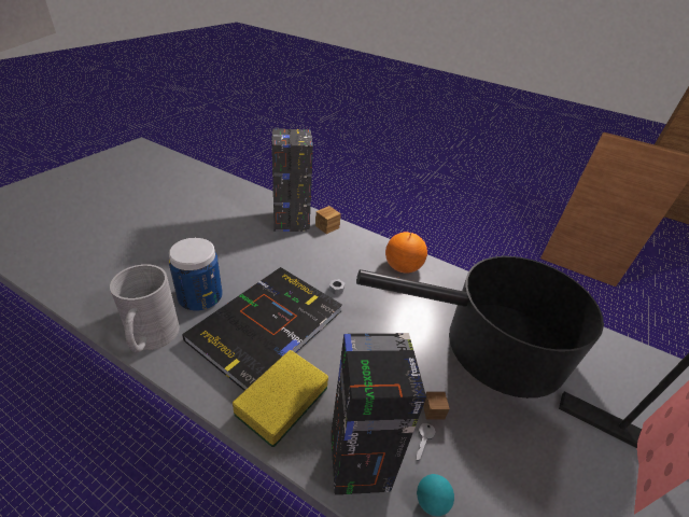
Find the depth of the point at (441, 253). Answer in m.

approx. 2.014 meters

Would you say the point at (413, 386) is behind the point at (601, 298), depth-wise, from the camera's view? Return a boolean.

false

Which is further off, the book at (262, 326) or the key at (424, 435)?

the book

